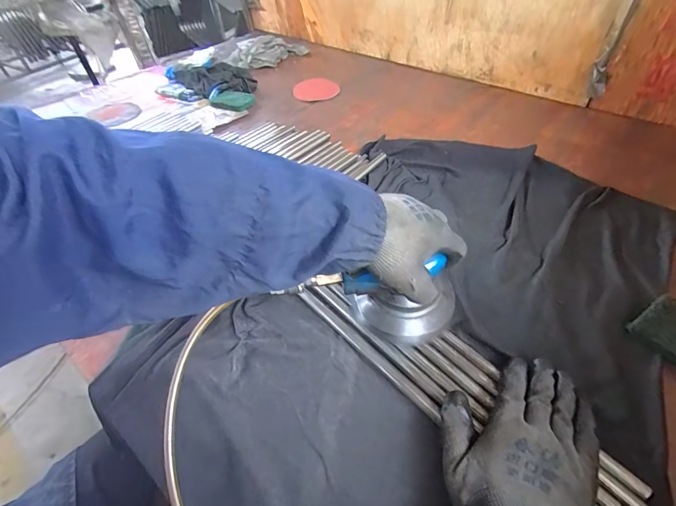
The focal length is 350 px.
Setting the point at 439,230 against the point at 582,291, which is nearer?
the point at 439,230

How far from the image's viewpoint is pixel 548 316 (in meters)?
0.399

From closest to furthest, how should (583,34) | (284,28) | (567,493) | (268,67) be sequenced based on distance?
(567,493) → (583,34) → (268,67) → (284,28)

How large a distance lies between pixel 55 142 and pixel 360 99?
0.746 m

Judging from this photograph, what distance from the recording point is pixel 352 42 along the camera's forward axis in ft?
3.303

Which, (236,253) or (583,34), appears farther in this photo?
(583,34)

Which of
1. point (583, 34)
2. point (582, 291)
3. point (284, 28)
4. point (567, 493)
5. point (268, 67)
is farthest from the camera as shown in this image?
point (284, 28)

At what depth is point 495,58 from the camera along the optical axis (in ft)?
2.649

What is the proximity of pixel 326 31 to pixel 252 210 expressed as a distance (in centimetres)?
105.9

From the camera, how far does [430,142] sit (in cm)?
67.7

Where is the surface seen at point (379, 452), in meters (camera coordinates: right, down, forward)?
(0.037, 0.179, 0.315)

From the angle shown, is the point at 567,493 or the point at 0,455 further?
the point at 0,455

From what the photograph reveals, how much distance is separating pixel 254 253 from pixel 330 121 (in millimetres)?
586

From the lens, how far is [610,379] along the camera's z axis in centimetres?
34.7

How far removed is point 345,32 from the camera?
3.375ft

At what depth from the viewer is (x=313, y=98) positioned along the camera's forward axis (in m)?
0.854

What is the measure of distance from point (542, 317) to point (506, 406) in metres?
0.144

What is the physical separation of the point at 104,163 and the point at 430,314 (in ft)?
1.023

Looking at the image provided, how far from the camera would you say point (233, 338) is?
1.339ft

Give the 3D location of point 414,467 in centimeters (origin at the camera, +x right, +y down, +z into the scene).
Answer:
(6.5, 18.5, 30.3)

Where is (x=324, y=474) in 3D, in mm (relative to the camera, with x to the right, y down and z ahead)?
(-12, 194, 308)

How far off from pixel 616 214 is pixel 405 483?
1.538ft

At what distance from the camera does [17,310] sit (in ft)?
0.688
